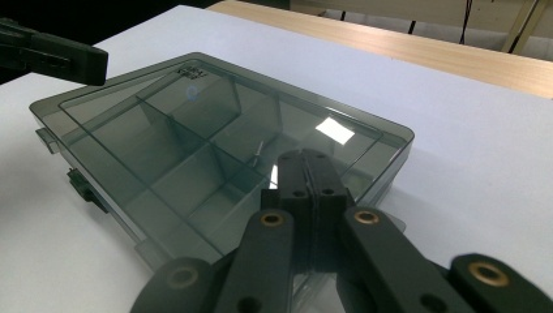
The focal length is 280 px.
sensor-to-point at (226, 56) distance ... 13.3 inches
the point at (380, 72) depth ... 10.9 inches
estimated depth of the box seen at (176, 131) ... 8.3 inches
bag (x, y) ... not in the image
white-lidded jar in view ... 0
